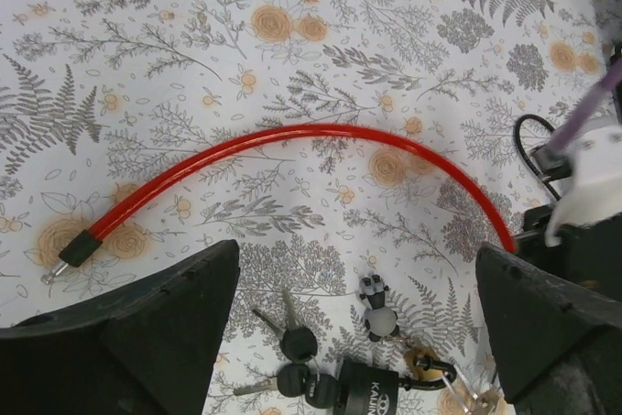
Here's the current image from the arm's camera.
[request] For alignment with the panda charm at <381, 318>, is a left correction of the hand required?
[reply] No
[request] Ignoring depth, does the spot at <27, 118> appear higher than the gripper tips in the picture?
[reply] Yes.
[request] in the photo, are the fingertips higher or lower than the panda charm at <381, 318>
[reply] The fingertips are higher in the photo.
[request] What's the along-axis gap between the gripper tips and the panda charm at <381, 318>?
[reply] Measured along the approach axis, the fingertips are short of the panda charm at <381, 318> by 6.6cm.
